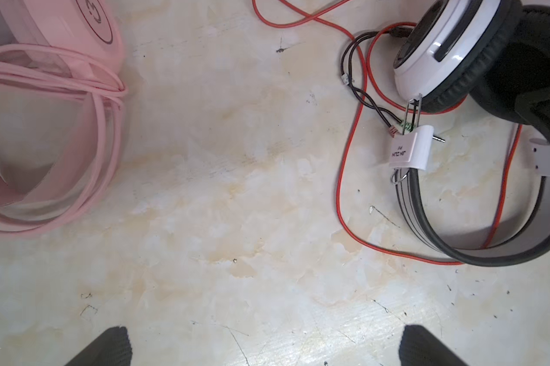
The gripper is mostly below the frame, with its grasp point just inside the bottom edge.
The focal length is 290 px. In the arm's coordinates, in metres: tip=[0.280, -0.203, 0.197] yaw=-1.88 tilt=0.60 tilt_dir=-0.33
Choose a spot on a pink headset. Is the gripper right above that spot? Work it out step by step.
Pink headset: at (45, 24)
Where the gripper would land: (255, 265)
Gap right in the picture ≈ -0.150 m
Gap up in the picture ≈ 0.168 m
Picture right, in the arm's axes = (cos(yaw), sin(yaw)) = (cos(-1.88), sin(-1.88)) = (-0.304, -0.953)
Picture up, in the arm's axes = (-sin(yaw), cos(yaw)) = (0.953, -0.304)
Move = gap right × picture right + gap up × picture up = -0.150 × (-0.304, -0.953) + 0.168 × (0.953, -0.304) = (0.206, 0.092) m
New position = tip + move = (0.280, -0.203) + (0.206, 0.092) = (0.486, -0.111) m
Length of the move = √(0.206² + 0.092²) = 0.226 m
Lined up (within 0.02 m)? 0.226 ≥ 0.02, so no
